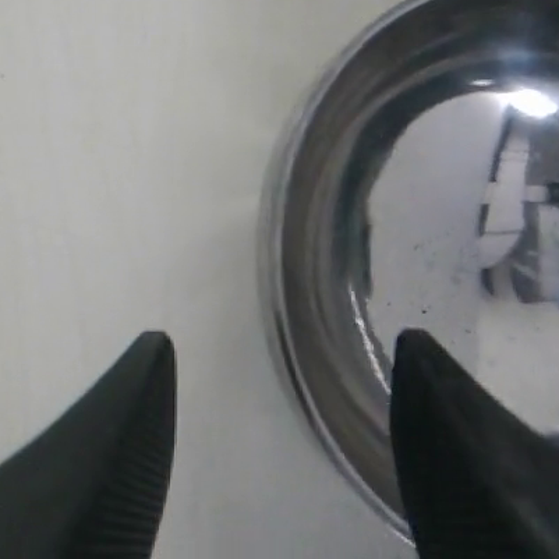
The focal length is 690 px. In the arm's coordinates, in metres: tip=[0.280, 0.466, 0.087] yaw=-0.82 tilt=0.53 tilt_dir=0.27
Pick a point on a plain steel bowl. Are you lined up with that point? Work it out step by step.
Plain steel bowl: at (445, 225)
Going straight down, the gripper lands at: (212, 335)
Offset right in the image: about 0.072 m
Offset up in the image: about 0.034 m
Image right, in the arm's axes = (cos(yaw), sin(yaw)) = (cos(-0.82), sin(-0.82)) = (0.682, -0.731)
Image up, in the arm's axes = (-sin(yaw), cos(yaw)) = (0.731, 0.682)
Move = offset right * image right + offset up * image up = 0.072 * (0.682, -0.731) + 0.034 * (0.731, 0.682) = (0.074, -0.029) m
Target = tip + move = (0.280, 0.466) + (0.074, -0.029) = (0.354, 0.437) m
Distance to move = sqrt(0.074^2 + (-0.029)^2) = 0.079 m
Lined up (within 0.02 m)? 0.079 >= 0.02, so no
